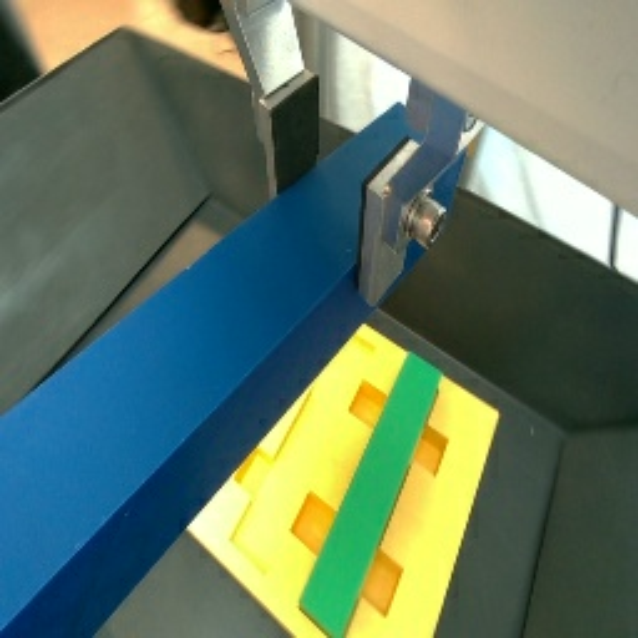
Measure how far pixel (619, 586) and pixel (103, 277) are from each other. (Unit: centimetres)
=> 59.3cm
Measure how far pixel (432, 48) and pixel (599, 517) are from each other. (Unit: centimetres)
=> 41.6cm
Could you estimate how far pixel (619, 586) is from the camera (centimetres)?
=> 31.8cm
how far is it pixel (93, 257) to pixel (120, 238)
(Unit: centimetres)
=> 4.0cm
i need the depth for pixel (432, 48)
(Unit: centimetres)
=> 6.9cm
